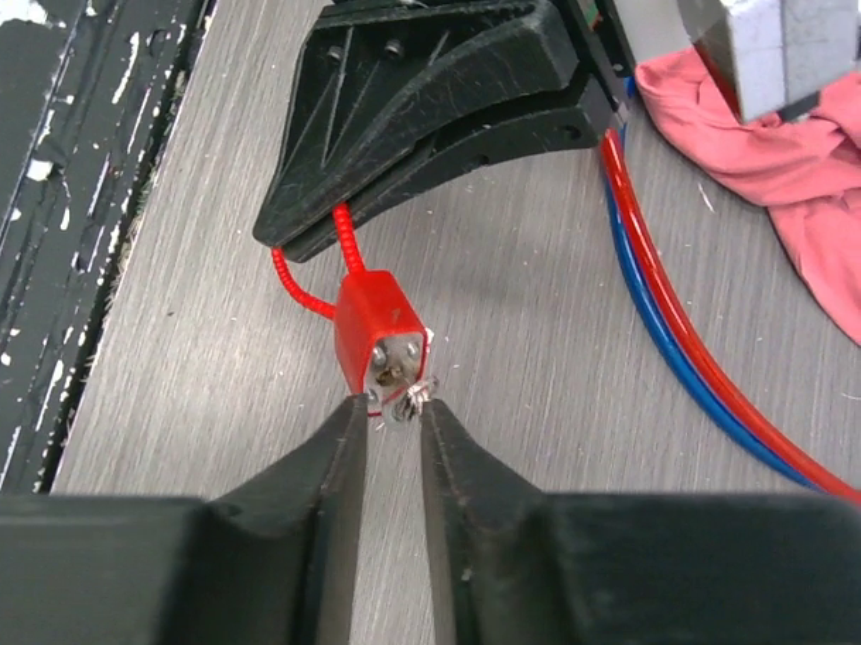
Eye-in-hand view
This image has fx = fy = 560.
Q: Along the approach direction, how far must the gripper still advance to reach the cloth near x=796, y=170?
A: 25.5 cm
Q: Lateral shift needed to align the end effector with the cloth near x=796, y=170?
A: 27.7 cm to the right
